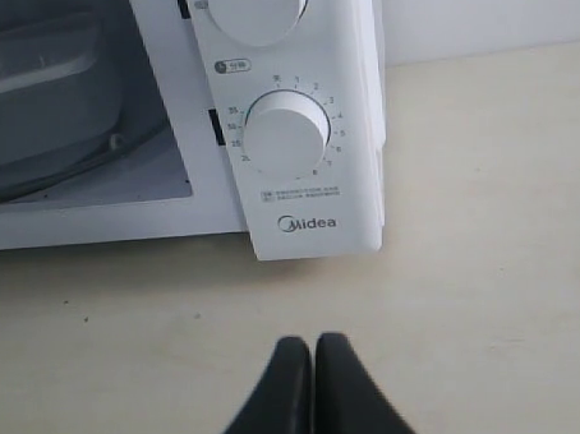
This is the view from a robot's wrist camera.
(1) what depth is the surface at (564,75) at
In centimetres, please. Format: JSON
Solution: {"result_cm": 57.8}
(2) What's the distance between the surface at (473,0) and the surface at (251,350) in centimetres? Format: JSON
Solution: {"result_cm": 41.6}
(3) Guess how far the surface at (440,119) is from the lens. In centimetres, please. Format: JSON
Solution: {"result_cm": 55.4}
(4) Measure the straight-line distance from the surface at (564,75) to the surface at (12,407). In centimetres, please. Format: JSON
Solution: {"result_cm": 52.0}
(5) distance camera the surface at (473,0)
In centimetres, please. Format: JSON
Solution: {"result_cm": 59.7}
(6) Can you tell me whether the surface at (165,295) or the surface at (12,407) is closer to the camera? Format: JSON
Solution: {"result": "surface at (12,407)"}
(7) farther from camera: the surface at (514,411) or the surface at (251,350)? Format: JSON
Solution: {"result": "surface at (251,350)"}
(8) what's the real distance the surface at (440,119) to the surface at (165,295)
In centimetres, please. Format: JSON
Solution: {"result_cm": 28.9}
